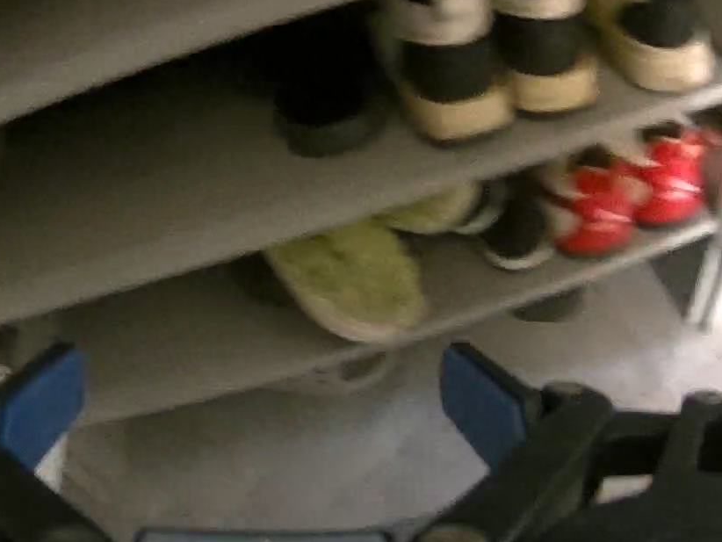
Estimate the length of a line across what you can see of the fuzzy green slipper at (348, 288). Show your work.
True size ≈ 11.0 cm
Edge pixels: (298, 303), (417, 268)
Size in the image = √((417 − 298)² + (303 − 268)²) = 124 px
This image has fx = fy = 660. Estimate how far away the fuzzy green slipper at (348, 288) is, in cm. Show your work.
Distance = focal length × true size ÷ size in the image = 660 × 11.0 ÷ 124 = 58.5 cm
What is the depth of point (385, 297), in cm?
54.6
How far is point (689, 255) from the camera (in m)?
0.675
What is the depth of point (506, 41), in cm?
48.4
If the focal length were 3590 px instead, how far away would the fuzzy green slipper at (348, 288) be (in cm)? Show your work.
Distance = focal length × true size ÷ size in the image = 3590 × 11.0 ÷ 124 = 318.5 cm
